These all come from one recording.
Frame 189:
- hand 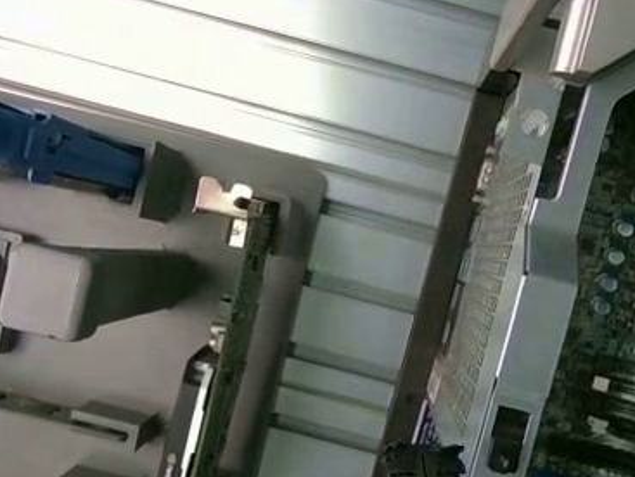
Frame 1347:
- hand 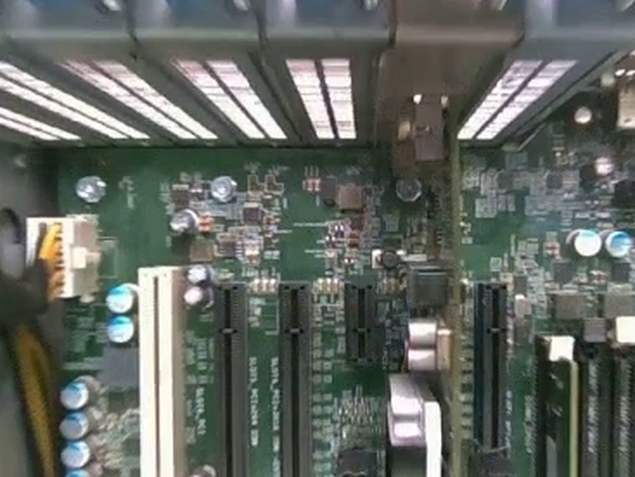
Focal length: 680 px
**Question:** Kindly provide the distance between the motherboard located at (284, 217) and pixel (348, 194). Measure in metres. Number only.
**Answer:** 0.021

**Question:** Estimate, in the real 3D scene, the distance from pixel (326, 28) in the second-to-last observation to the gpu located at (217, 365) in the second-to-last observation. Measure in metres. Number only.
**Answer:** 0.190

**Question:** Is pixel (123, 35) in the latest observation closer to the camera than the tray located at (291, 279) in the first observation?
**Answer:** Yes

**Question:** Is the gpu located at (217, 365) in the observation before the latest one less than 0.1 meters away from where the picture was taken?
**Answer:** No

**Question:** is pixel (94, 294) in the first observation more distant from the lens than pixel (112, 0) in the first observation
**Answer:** No

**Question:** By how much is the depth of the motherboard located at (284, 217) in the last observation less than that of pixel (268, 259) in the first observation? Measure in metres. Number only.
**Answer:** 0.147

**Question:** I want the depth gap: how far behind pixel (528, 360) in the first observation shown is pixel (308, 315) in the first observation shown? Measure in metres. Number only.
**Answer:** 0.175

